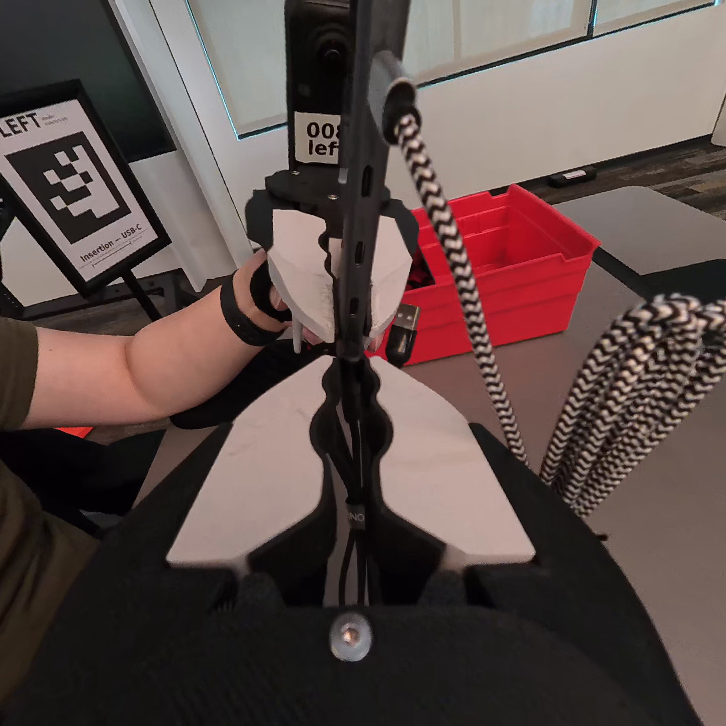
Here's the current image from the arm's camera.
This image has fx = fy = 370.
- Estimate the distance between the camera and the point at (676, 204). In m, please. Number only.
= 0.58
- how far is it the point at (28, 509) to the point at (276, 162)
In m, please. Number only.
= 2.68
- How far away does the point at (479, 166) sit from the point where this was shot (m)? Number only.
= 2.68
- Looking at this photo, what's the depth of the point at (664, 45) (m)? Number only.
= 2.37
- Tell me how far into the scene the point at (276, 162) sits, measured from the camera. In m, please. Number only.
= 2.56
- For the log: distance between the point at (550, 9) and the point at (479, 166) (m)? Number only.
= 0.84
- distance from camera to the point at (550, 9) (m)? Number only.
= 2.29
